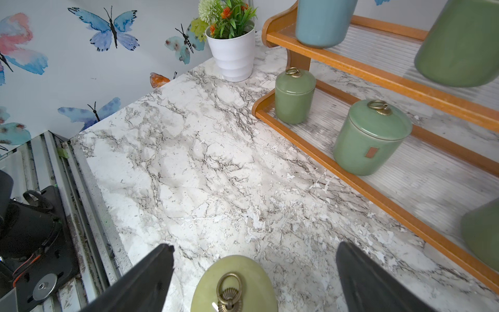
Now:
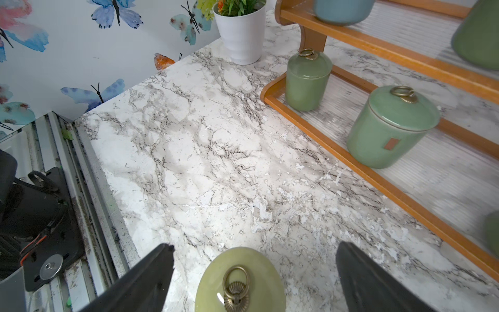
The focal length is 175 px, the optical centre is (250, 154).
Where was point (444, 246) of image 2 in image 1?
[427, 247]
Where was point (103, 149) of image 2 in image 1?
[99, 166]
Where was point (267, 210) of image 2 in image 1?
[260, 219]
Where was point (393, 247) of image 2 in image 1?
[380, 250]
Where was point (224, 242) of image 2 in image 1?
[219, 253]
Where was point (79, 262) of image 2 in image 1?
[74, 281]
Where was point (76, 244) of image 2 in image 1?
[70, 262]
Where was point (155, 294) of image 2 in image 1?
on the gripper
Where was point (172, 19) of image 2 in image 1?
[167, 41]
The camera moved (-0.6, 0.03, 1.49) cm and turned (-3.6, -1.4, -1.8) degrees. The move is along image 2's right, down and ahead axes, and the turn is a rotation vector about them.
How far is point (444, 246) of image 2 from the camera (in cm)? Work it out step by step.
Match in image 1: (427, 247)
Lens distortion: small, but non-square pixels can throw off triangulation
Depth ≈ 22.6 cm
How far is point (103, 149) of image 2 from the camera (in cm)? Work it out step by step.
Match in image 1: (99, 166)
Lens distortion: small
Corrected for the turn = (99, 166) rotated by (3.6, 1.4, 1.8) degrees = (106, 150)
Parallax in x = 106 - 103 = 3 px, too small to triangulate
Depth ≈ 36.7 cm
